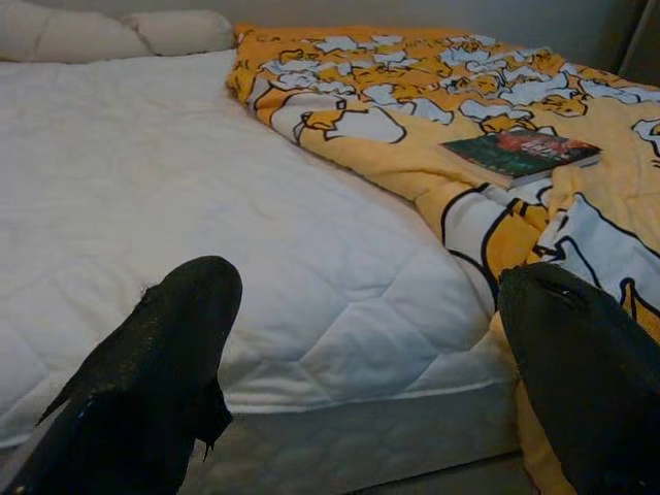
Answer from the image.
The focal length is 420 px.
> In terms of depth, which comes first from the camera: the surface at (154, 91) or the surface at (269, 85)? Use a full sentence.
Checking the surface at (154, 91) against the surface at (269, 85), the one with less depth is the surface at (269, 85).
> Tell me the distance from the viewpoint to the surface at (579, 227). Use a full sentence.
The range from the camera to the surface at (579, 227) is 16.5 inches.
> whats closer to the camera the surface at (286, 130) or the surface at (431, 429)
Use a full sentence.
The nearer to the camera, of the surface at (286, 130) and the surface at (431, 429), is the surface at (431, 429).
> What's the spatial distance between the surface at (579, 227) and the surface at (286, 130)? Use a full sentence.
The vector from the surface at (579, 227) to the surface at (286, 130) has a length of 17.5 inches.
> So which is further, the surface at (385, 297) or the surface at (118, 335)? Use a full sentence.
Comparing the surface at (118, 335) and the surface at (385, 297), the more distant object is the surface at (385, 297).
